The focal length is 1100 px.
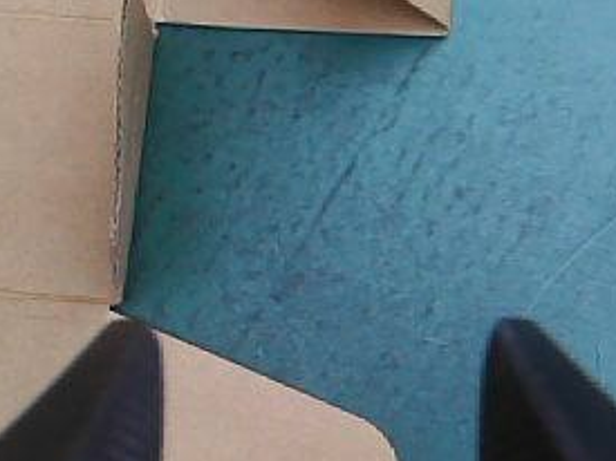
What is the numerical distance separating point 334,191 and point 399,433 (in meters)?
0.080

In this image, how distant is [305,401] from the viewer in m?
0.361

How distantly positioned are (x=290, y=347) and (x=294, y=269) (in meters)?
0.025

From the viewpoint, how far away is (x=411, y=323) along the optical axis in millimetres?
363

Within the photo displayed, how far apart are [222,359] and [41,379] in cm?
6.0

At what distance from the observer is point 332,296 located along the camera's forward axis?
36.7 cm

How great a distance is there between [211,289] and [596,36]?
155 mm

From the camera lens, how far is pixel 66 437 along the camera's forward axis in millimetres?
94

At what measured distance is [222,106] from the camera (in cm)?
37.9

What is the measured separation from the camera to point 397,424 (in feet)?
1.179

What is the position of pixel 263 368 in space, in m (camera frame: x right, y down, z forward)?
(-0.015, 0.044, 0.366)

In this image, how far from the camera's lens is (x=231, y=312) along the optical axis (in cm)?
36.9

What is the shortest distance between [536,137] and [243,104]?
0.327ft

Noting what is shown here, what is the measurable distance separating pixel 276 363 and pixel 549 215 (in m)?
0.101

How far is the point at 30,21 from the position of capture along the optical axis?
38.8cm

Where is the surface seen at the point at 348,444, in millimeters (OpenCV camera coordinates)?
(13, 67, 358)

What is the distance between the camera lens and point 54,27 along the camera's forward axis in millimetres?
387

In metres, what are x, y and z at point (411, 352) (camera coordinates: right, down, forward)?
(0.033, 0.039, 0.362)
